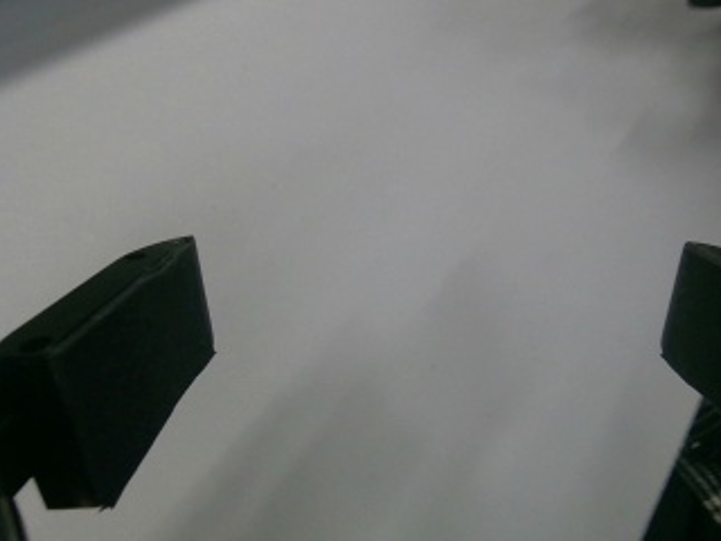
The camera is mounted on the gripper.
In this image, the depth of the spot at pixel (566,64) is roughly 0.222 metres.
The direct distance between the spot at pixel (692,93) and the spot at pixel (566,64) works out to 0.064 metres.
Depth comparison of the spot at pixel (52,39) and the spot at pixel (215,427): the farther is the spot at pixel (52,39).
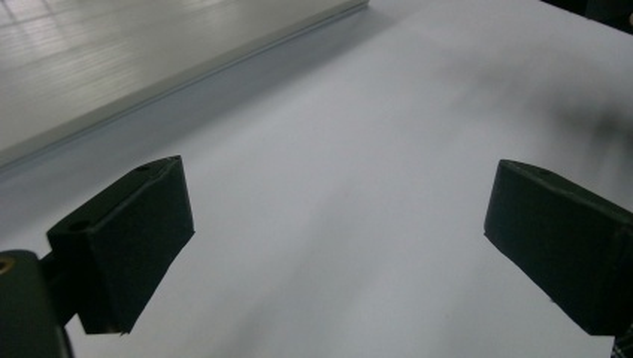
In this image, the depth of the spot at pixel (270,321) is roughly 0.148 metres.
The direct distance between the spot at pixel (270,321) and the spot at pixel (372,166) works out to 0.117 metres.
